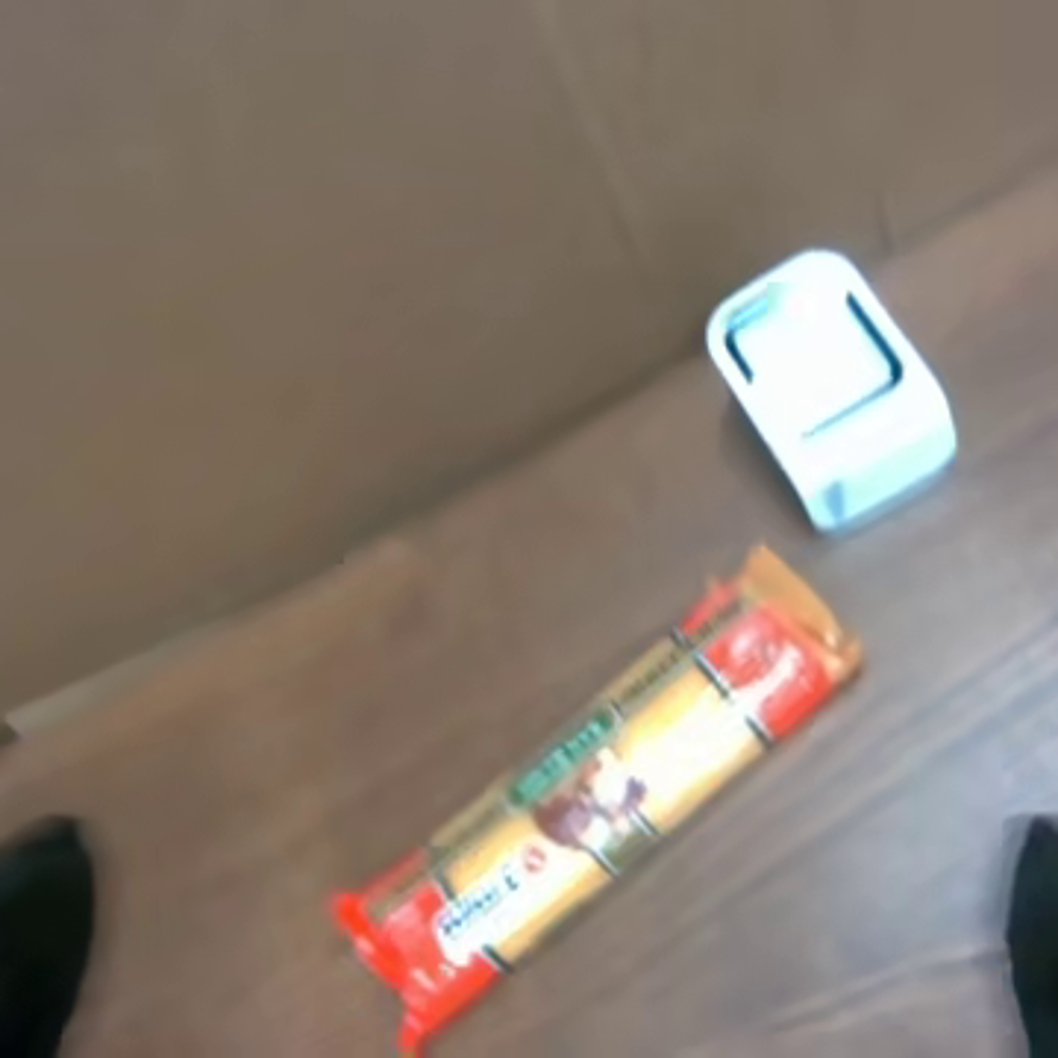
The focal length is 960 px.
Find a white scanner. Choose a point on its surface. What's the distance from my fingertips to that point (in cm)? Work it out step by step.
Where the fingertips would meet: at (527, 870), depth: about 9.5 cm
White scanner: at (833, 383), depth: about 50.6 cm
Ahead = object depth - fingertip depth = 50.6 - 9.5 = 41.1 cm
Right of the fingertips: about 15.8 cm
Down from the fingertips: about -11.3 cm
Straight-line distance = sqrt(ahead^2 + right^2 + down^2) = sqrt(41.1^2 + 15.8^2 + (-11.3)^2) = 45.5 cm
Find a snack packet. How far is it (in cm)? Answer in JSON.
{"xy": [592, 794], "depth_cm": 51.6}
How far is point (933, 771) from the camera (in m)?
0.471
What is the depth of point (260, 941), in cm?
58.1
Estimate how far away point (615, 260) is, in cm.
55.9
